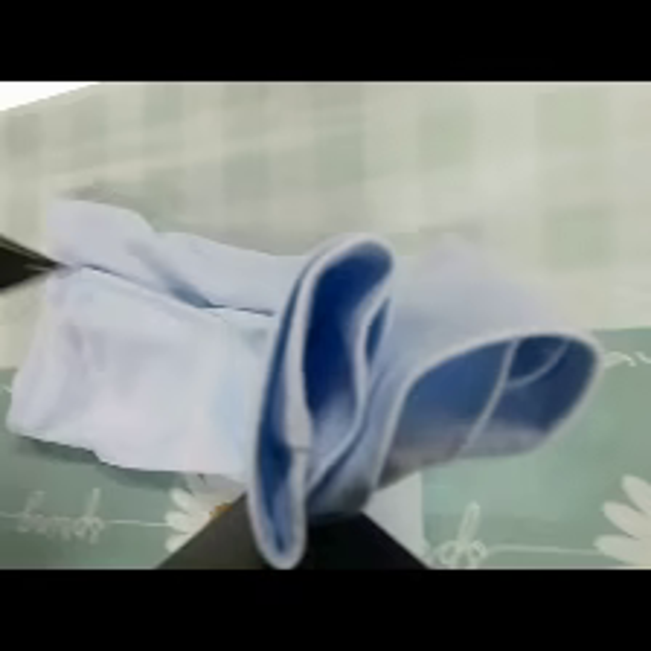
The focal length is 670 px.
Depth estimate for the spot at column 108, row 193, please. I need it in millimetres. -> roughly 585 mm
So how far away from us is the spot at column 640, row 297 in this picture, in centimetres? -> roughly 40.4 cm
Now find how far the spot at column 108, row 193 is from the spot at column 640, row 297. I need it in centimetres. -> roughly 42.5 cm
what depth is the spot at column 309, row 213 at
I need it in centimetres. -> roughly 50.3 cm
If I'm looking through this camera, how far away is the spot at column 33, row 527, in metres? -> roughly 0.581 m
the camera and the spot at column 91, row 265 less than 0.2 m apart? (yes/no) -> no
